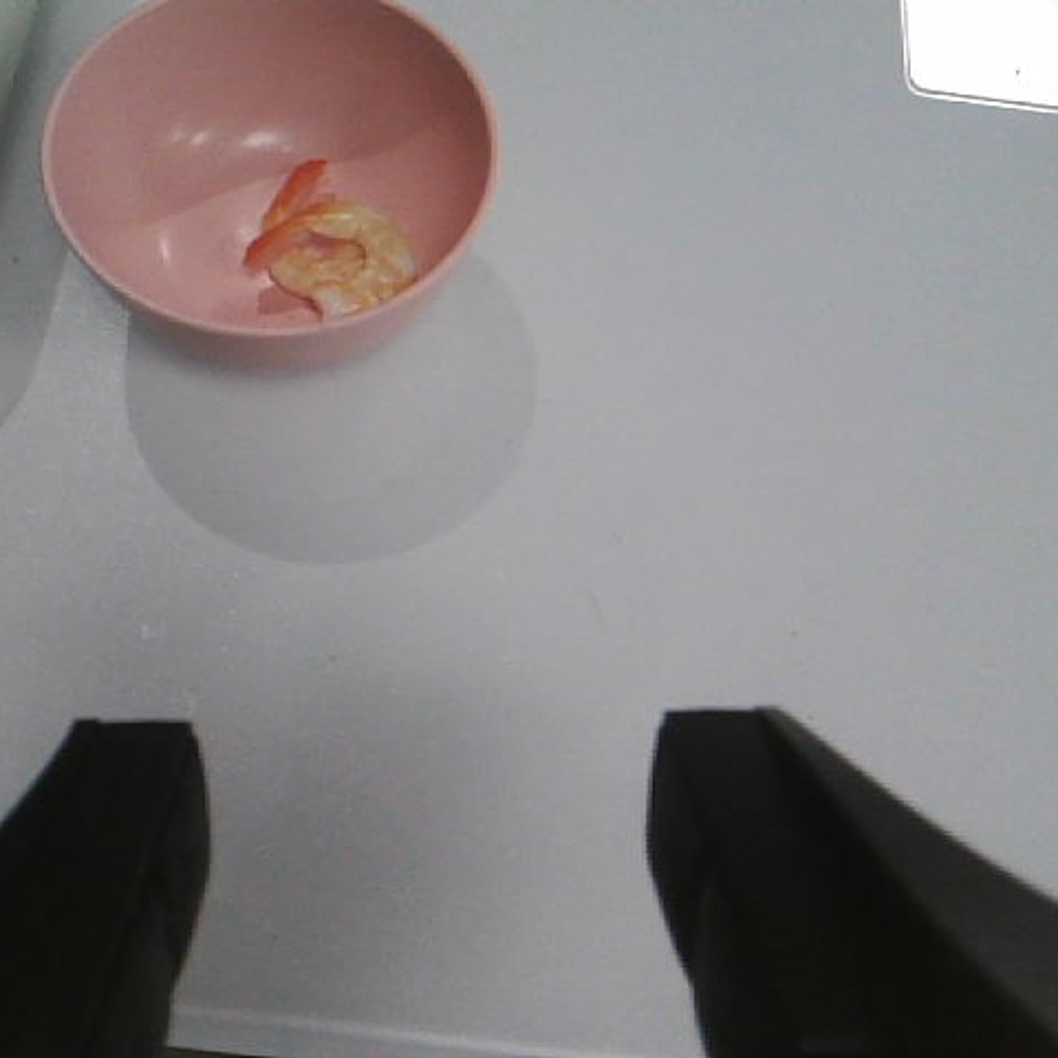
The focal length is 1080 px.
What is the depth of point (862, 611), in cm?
33.6
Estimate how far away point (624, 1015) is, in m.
0.289
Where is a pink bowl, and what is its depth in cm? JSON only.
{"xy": [181, 120], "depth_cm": 35.8}
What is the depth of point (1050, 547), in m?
0.346
